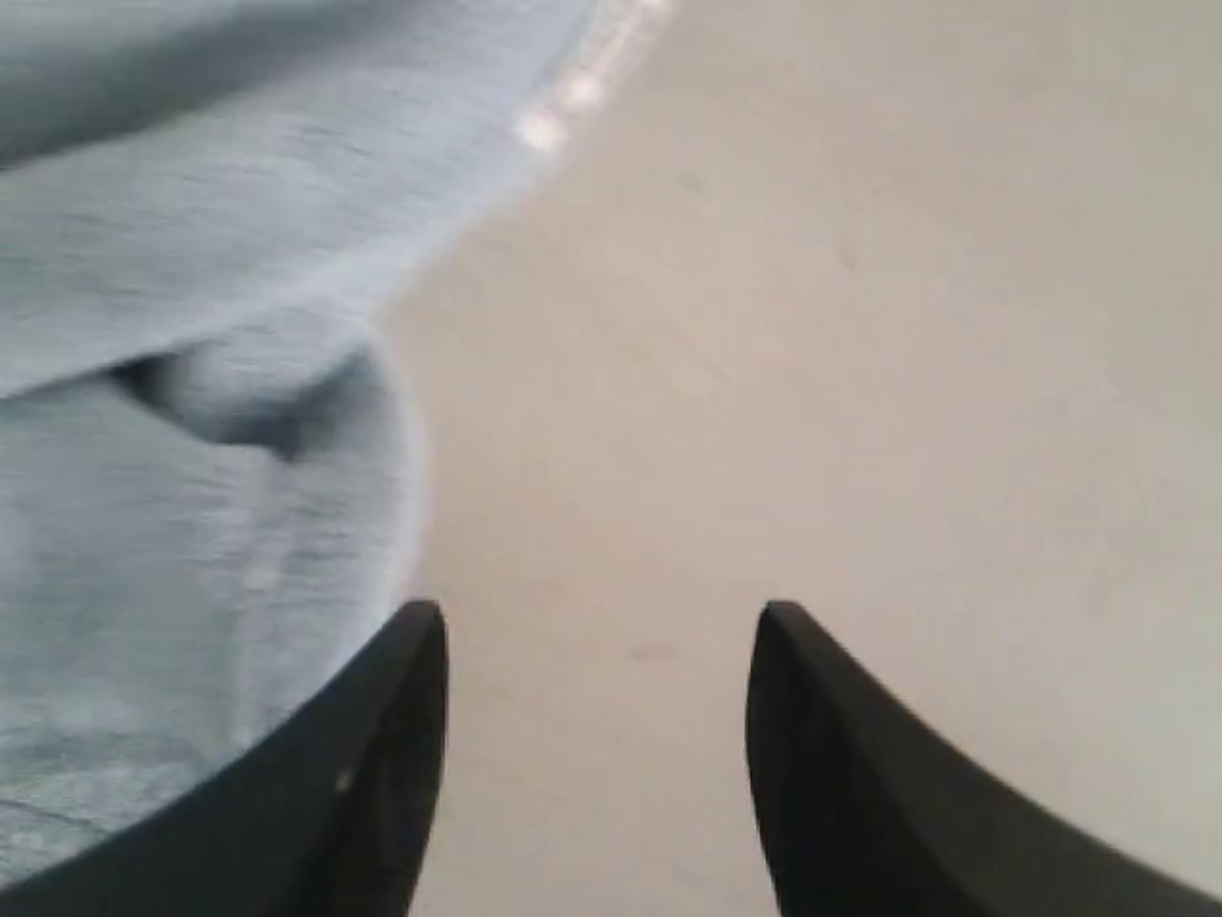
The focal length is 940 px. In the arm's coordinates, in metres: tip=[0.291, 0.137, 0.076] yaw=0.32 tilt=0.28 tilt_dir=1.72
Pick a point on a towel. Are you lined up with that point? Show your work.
Towel: pixel (193, 480)
Where the gripper would land: (579, 534)
Error right in the picture ≈ -0.072 m
Error up in the picture ≈ 0.015 m
Picture right, in the arm's axes = (cos(yaw), sin(yaw)) = (cos(0.32), sin(0.32)) = (0.949, 0.315)
Picture up, in the arm's axes = (-sin(yaw), cos(yaw)) = (-0.315, 0.949)
Move = error right * picture right + error up * picture up = -0.072 * (0.949, 0.315) + 0.015 * (-0.315, 0.949) = (-0.073, -0.008) m
Goal = tip + move = (0.291, 0.137) + (-0.073, -0.008) = (0.218, 0.129) m
Length of the move = sqrt((-0.073)^2 + (-0.008)^2) = 0.073 m
Lined up (within 0.02 m)? 0.073 >= 0.02, so no
